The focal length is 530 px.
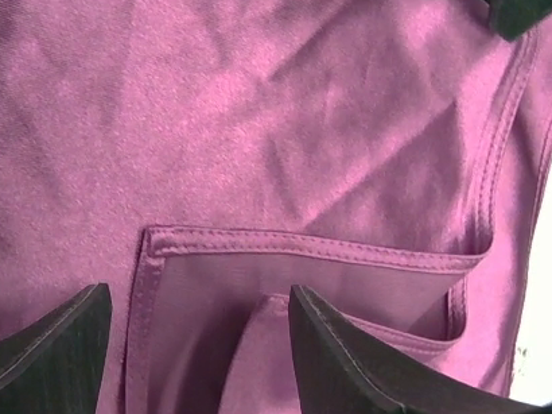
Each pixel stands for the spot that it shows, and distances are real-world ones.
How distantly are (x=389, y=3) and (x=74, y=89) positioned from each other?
0.117m

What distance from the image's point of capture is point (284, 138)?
0.600ft

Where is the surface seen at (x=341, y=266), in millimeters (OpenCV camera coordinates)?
(23, 22, 195)

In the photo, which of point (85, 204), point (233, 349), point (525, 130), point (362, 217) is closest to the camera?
point (85, 204)

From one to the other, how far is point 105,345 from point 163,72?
8.3 centimetres

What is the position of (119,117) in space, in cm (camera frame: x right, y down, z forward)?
(-4.7, -2.7, 15.5)

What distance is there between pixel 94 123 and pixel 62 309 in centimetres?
6.0

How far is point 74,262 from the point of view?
0.503 feet

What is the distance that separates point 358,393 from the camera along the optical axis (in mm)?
77

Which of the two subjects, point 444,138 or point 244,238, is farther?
point 444,138

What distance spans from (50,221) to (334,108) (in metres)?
0.104

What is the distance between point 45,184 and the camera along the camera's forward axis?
5.78 inches

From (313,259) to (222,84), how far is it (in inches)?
2.70

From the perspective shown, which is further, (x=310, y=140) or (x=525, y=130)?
(x=525, y=130)

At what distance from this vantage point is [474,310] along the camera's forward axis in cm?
23.7

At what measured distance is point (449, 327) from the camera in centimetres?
22.7

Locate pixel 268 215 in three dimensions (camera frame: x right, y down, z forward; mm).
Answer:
(-3, 3, 184)

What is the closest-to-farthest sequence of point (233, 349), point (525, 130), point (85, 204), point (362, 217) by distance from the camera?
point (85, 204)
point (233, 349)
point (362, 217)
point (525, 130)

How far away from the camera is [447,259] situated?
203mm

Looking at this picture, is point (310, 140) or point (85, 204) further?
point (310, 140)

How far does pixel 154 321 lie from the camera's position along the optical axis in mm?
167

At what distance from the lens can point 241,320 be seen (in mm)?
180

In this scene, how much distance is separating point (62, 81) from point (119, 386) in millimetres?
96
